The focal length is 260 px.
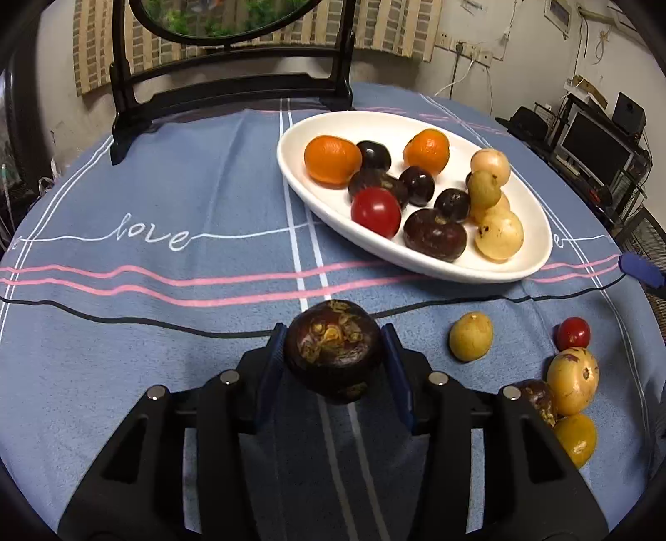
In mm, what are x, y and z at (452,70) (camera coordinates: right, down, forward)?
(536, -869, 809)

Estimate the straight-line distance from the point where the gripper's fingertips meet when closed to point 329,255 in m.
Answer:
0.048

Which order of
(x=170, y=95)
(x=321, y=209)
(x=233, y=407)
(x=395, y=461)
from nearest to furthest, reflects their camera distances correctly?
(x=233, y=407) → (x=395, y=461) → (x=321, y=209) → (x=170, y=95)

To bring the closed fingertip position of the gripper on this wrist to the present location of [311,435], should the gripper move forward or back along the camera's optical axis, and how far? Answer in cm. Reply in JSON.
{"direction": "back", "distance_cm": 3.5}

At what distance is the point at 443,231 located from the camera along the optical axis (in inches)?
5.60

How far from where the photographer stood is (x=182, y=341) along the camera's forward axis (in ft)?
0.369

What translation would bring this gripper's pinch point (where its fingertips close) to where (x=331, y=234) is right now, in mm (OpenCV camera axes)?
(-1, -55, 37)

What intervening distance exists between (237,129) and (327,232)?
8.42 inches

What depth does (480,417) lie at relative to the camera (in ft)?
0.207

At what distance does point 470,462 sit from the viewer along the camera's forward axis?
0.042 m

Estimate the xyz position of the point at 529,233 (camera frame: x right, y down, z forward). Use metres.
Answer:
(0.176, -0.027, 0.179)

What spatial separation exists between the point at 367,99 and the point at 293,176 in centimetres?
35.4

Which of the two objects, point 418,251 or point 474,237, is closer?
point 418,251

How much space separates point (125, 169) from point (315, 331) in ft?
0.969

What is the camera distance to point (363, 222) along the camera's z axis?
140 mm

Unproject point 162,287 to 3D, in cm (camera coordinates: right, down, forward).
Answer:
(-10.2, 1.4, 12.9)

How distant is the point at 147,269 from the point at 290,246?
3.83 inches

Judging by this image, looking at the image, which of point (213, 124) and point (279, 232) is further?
point (213, 124)

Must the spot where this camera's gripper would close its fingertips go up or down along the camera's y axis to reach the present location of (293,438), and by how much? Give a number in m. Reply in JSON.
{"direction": "down", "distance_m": 0.043}

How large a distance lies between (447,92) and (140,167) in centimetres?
120.0

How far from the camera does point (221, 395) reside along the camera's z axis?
66 mm

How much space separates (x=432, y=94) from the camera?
2.952 ft

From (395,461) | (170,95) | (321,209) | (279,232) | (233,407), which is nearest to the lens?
(233,407)

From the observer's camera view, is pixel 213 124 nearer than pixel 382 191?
No

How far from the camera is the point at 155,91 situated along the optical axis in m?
0.667

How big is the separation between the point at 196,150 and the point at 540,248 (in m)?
0.345

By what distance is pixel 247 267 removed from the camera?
148mm
